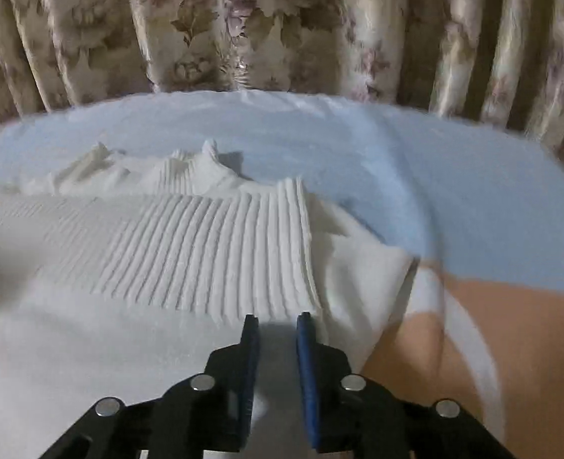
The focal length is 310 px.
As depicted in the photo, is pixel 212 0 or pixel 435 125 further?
pixel 212 0

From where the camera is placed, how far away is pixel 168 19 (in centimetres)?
47.8

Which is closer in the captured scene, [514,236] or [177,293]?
[177,293]

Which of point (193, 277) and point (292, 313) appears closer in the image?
point (292, 313)

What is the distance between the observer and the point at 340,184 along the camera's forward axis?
0.711 ft

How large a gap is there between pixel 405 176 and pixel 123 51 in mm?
690

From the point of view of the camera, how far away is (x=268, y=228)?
0.529ft

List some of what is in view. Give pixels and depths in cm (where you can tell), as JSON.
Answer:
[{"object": "sweater", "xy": [126, 310], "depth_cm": 13.3}, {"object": "pale blue band", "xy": [451, 189]}]

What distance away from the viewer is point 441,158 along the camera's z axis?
9.38 inches

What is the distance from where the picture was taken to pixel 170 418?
0.191 ft

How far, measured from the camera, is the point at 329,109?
306mm

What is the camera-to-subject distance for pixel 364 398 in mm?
67

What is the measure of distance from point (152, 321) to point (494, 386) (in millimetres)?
167

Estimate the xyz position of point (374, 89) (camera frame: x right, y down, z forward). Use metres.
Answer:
(0.146, -0.222, 0.439)

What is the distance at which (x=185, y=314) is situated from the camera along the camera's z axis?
0.13 metres

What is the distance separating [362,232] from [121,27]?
0.72m

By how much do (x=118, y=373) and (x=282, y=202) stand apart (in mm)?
123

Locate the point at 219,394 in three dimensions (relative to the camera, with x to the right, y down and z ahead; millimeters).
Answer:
(-16, 42, 70)
